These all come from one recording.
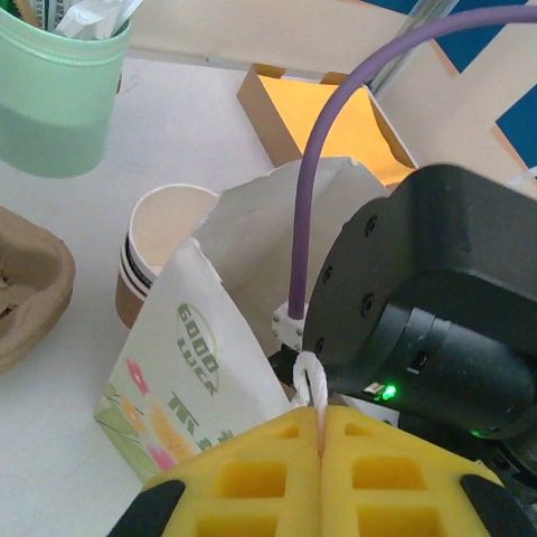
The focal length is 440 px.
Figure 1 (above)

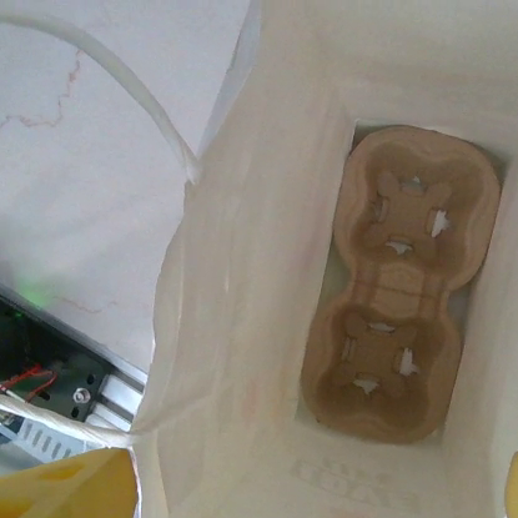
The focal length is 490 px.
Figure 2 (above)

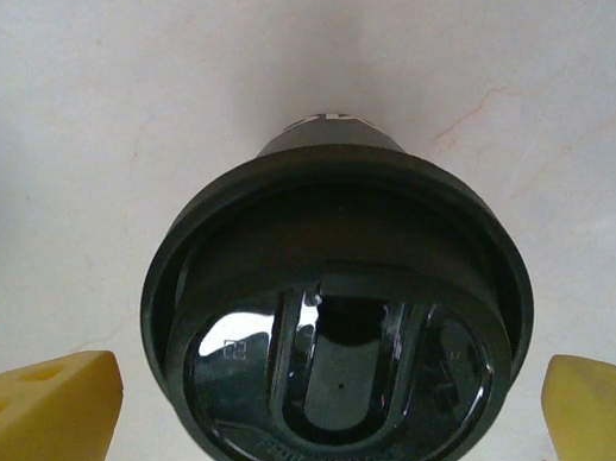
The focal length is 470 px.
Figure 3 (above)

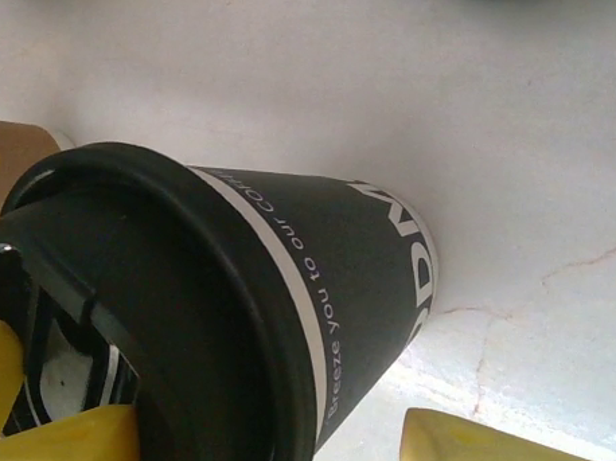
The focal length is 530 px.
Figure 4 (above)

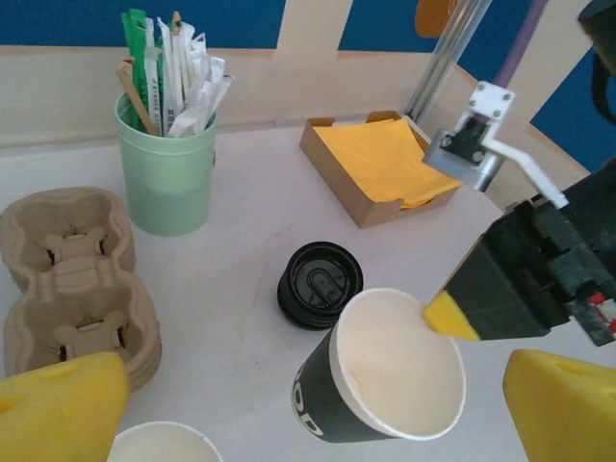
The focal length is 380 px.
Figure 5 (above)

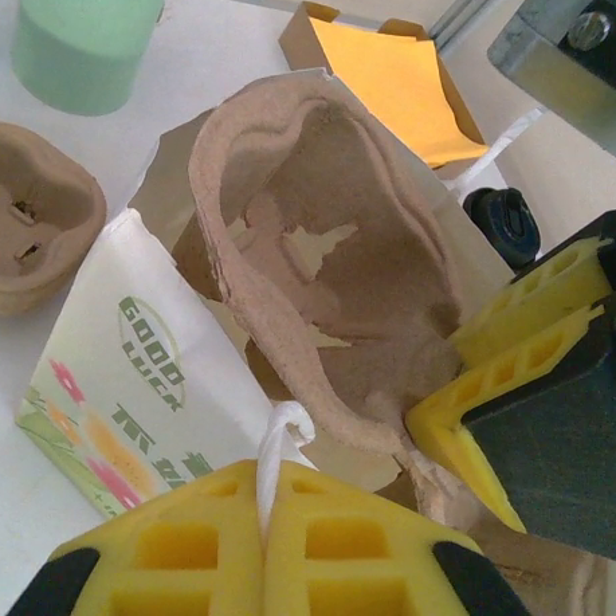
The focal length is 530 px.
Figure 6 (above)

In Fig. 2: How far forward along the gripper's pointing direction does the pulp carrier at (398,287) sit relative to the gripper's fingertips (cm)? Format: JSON {"value_cm": 23.6}
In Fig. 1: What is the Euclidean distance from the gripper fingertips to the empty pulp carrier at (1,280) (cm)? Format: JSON {"value_cm": 32.4}
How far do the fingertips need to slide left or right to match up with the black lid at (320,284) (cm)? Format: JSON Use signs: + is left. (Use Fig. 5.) {"left_cm": -1.0}
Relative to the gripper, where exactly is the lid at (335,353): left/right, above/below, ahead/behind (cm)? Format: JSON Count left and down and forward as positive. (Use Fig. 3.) {"left_cm": 0.0, "down_cm": -0.8, "forward_cm": -0.2}
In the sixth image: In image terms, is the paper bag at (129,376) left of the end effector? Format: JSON {"value": true}
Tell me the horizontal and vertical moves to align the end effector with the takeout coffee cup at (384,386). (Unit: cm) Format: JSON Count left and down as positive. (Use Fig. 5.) {"left_cm": -5.3, "down_cm": 14.9}
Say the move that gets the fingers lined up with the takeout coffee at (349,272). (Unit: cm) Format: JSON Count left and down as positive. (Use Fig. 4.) {"left_cm": -1.6, "down_cm": -1.7}
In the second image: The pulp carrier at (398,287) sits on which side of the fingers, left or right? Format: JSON {"value": "right"}
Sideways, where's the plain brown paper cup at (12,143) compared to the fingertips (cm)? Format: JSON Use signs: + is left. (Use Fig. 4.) {"left_cm": 12.0}
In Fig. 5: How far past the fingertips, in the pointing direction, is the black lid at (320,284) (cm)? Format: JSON {"value_cm": 30.2}
